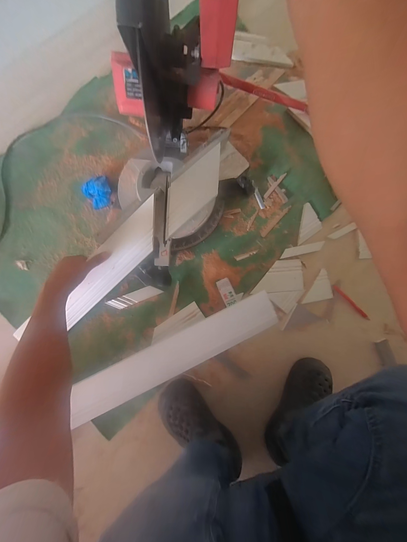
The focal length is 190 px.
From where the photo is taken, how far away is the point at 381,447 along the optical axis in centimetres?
23.0

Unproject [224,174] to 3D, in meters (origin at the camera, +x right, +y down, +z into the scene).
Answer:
(0.059, -0.267, 0.535)

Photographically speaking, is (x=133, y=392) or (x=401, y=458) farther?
(x=133, y=392)

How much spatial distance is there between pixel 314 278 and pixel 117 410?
0.71 m

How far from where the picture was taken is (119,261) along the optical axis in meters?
0.49

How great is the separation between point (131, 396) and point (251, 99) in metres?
0.95

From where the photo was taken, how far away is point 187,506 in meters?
0.22

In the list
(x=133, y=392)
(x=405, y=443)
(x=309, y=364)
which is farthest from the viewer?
(x=309, y=364)

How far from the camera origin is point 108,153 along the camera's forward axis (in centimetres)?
59.4

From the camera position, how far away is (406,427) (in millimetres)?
208

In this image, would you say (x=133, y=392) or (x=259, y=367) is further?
(x=259, y=367)

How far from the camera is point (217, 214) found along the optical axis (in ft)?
1.82

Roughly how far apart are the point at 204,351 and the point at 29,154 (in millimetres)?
773

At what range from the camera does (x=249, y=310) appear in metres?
0.52

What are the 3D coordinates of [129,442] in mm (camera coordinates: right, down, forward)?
(-218, 509, 571)

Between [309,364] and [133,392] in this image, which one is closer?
[133,392]

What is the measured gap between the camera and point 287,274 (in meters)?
0.59

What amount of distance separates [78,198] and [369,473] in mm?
819

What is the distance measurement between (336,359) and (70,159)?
99.3 cm

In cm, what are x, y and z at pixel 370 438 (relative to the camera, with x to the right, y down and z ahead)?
(21.0, 21.0, 24.2)

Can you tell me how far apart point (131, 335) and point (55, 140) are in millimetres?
626

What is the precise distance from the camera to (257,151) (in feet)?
2.02

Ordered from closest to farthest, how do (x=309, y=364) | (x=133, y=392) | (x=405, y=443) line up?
(x=405, y=443) < (x=133, y=392) < (x=309, y=364)
